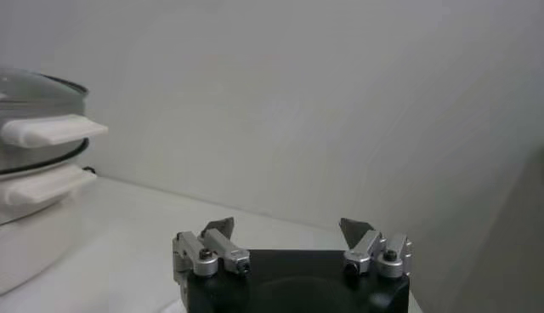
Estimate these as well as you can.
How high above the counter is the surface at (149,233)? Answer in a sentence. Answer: Measured up from the counter, the surface at (149,233) is at 0mm.
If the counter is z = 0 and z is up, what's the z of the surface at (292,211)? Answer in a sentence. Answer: Relative to the counter, the height of the surface at (292,211) is 28mm.
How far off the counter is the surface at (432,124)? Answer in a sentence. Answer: Measured up from the counter, the surface at (432,124) is at 273mm.
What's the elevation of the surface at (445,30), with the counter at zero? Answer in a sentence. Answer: The surface at (445,30) is 434mm above the counter.
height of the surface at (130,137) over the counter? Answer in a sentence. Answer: The surface at (130,137) is 106mm above the counter.
